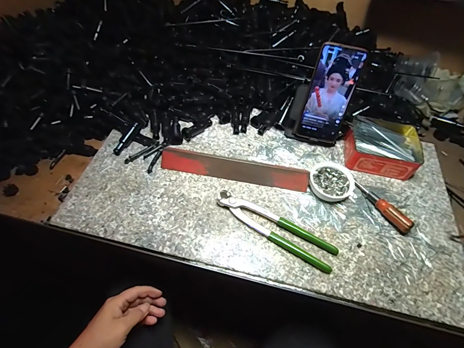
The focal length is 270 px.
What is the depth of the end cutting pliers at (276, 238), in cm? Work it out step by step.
Edge pixels: (220, 191), (335, 254)
Physical span parallel to the image plane ≈ 20.5 cm
Span in pixels = √((335 - 220)² + (254 - 191)²) = 131 px
Depth = focal length · physical span / span in pixels = 270 · 20.5 / 131 = 42.3 cm
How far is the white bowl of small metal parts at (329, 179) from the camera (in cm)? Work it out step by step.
Edge pixels: (308, 181), (355, 181)
Physical span parallel to the image plane ≈ 8.1 cm
Span in pixels = 355 - 308 = 47 px
Depth = focal length · physical span / span in pixels = 270 · 8.1 / 47 = 46.5 cm
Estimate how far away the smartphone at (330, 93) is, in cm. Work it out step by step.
Edge pixels: (346, 44), (313, 141)
Physical span parallel to the image plane ≈ 18.3 cm
Span in pixels = √((346 - 313)² + (141 - 44)²) = 102 px
Depth = focal length · physical span / span in pixels = 270 · 18.3 / 102 = 48.4 cm
